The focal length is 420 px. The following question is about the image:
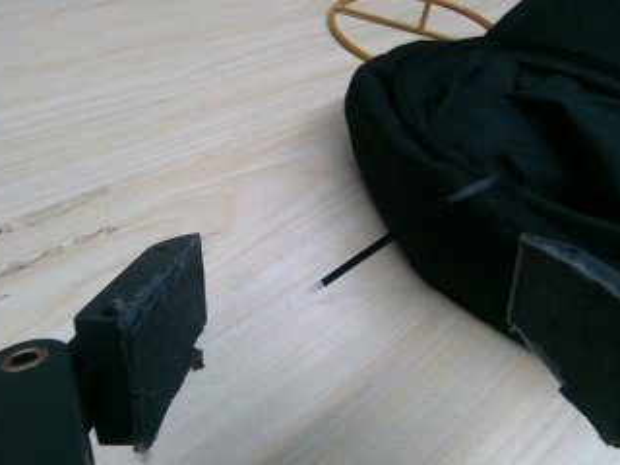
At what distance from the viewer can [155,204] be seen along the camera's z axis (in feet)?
0.705

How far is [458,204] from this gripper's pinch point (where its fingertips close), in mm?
75

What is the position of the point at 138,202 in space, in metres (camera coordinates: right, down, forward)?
(-0.086, -0.015, 0.214)

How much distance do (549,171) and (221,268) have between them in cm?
15.7

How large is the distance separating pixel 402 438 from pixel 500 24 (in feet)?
0.870

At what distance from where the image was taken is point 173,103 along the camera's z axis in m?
0.269

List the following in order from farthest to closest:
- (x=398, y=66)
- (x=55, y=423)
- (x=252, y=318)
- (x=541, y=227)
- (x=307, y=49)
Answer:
(x=307, y=49), (x=398, y=66), (x=252, y=318), (x=541, y=227), (x=55, y=423)

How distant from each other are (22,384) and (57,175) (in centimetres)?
19.4

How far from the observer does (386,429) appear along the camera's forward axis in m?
0.156

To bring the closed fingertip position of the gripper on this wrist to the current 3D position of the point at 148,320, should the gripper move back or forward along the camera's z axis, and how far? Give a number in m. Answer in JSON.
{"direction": "back", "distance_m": 0.042}

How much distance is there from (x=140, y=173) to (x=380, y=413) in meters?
0.169

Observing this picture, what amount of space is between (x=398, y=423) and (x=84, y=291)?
139mm

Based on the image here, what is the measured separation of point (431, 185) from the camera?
0.579 ft

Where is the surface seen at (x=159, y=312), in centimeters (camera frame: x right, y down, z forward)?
(-2.7, 1.4, 7.6)

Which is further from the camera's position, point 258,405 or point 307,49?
point 307,49

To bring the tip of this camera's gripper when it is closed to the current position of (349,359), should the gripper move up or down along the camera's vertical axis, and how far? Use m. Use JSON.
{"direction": "down", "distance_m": 0.045}

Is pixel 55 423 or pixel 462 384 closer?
pixel 55 423

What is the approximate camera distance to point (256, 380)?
0.537 ft

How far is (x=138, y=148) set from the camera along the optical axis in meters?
0.240

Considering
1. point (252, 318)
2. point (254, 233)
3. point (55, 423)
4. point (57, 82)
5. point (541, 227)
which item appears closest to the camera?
point (55, 423)

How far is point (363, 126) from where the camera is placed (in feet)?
0.686

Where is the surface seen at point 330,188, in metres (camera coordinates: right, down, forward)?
(0.011, -0.024, 0.234)

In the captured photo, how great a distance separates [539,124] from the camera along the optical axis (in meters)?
0.208

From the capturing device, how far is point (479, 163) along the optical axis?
190 millimetres

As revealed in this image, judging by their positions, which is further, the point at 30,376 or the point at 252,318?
the point at 252,318

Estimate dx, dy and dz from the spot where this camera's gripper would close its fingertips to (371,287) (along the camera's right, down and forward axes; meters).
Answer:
(0.016, 0.018, 0.083)

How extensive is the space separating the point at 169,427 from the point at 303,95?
0.220 metres
